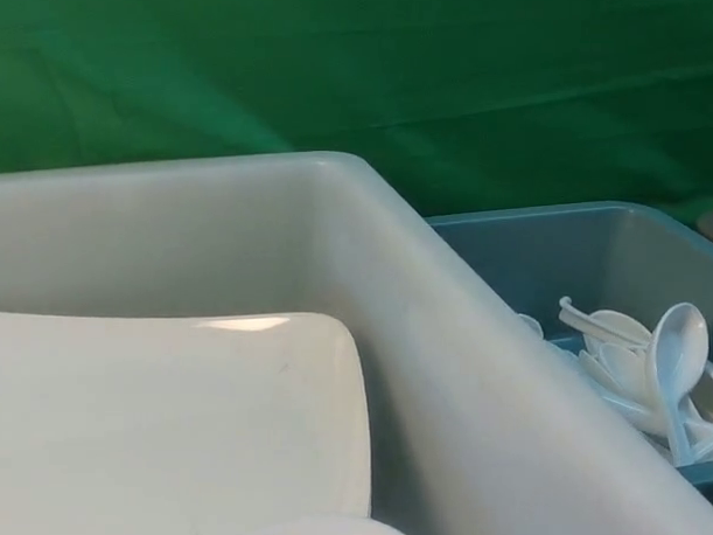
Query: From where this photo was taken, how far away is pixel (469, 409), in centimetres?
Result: About 44.8 cm.
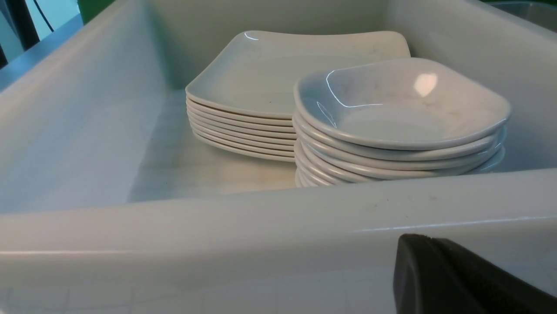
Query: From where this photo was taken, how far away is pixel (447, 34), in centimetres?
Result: About 41.7 cm.
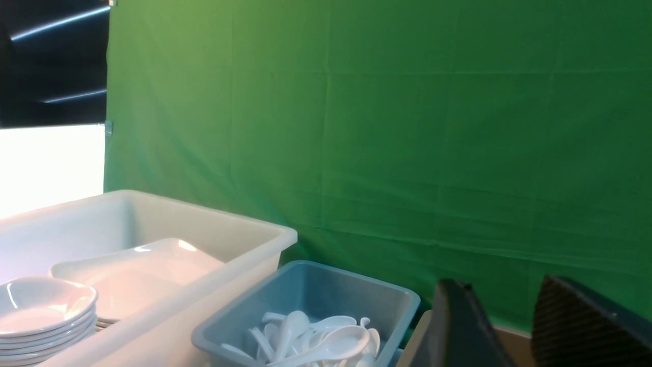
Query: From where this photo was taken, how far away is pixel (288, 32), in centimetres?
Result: About 74.9 cm.
